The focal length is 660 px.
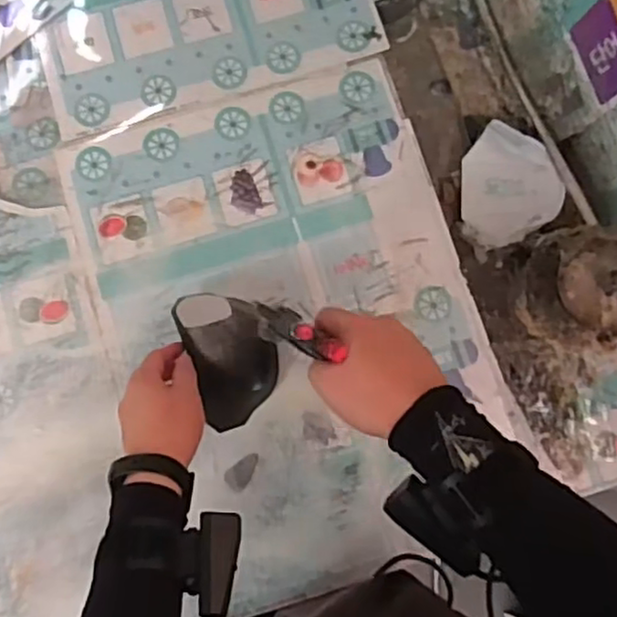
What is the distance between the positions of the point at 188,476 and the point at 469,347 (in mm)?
356

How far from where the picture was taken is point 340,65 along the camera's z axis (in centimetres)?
76.1

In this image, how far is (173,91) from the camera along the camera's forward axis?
2.450ft

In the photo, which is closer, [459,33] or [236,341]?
[236,341]

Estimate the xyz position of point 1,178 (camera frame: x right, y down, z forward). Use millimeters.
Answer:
(-348, -148, 715)

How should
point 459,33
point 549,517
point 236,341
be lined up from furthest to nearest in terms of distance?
point 459,33, point 236,341, point 549,517

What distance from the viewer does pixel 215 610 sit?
0.479 m

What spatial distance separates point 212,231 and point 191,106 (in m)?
0.151

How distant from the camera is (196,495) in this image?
0.696 m

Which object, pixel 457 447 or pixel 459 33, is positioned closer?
pixel 457 447

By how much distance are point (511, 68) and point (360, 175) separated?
0.698ft

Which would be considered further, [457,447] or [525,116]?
[525,116]

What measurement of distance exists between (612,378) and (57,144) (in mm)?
666

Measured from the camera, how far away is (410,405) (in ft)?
1.561

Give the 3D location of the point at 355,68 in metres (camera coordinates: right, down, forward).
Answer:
(0.053, -0.278, 0.762)

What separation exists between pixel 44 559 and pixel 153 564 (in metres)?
0.279

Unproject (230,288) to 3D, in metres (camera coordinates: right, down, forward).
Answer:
(-0.087, -0.023, 0.725)

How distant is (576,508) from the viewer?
1.423 feet

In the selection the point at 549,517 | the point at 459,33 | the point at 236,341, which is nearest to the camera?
the point at 549,517

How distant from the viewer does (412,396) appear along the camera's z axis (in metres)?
0.479

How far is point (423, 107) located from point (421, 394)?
413 mm

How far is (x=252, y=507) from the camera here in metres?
0.706

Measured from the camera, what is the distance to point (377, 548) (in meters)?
0.712
